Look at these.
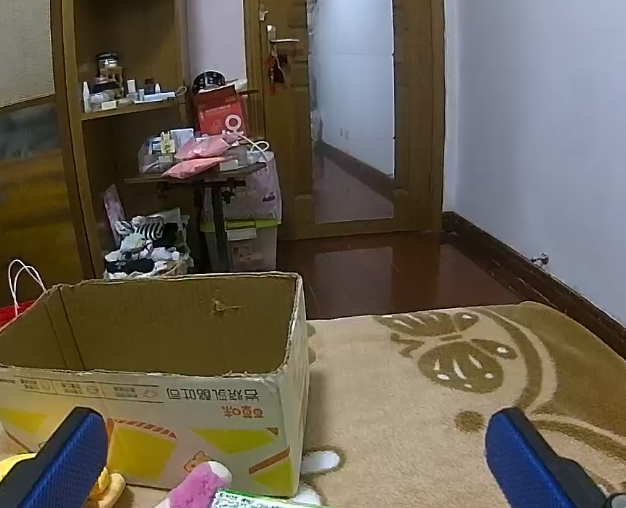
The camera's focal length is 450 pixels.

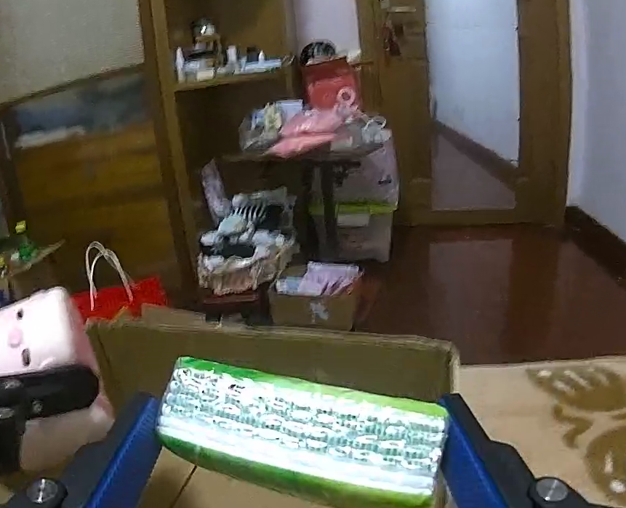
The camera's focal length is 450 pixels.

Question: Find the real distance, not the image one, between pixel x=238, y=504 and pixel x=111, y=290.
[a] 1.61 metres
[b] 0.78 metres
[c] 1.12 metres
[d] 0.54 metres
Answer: b

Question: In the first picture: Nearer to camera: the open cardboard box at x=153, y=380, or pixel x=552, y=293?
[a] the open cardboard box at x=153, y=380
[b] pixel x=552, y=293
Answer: a

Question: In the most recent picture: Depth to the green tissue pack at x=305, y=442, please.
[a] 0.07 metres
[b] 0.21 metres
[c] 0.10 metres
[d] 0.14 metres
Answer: c

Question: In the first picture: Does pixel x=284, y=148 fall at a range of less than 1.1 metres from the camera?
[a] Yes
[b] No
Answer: b

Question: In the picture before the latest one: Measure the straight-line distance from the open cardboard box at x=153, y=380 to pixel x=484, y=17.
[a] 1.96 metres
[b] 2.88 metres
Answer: a

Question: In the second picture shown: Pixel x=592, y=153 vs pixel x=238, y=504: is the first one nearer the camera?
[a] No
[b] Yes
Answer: a

